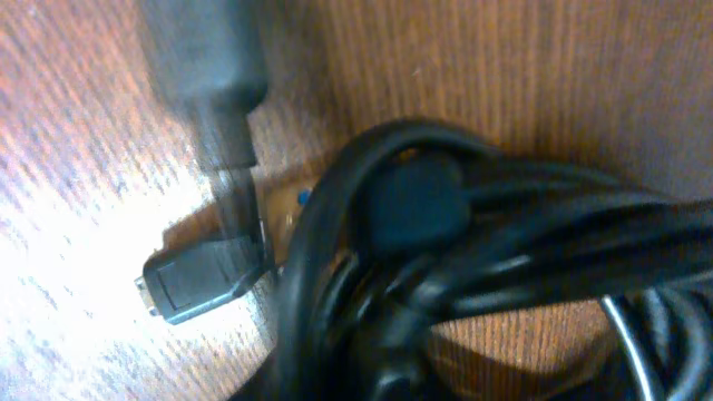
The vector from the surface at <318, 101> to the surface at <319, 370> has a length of 5.1 cm.
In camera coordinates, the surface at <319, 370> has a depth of 6.7 cm.
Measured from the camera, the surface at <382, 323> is 6.5 cm away.
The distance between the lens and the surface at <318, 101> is 6.9 cm.
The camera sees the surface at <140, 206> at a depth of 7.8 cm.
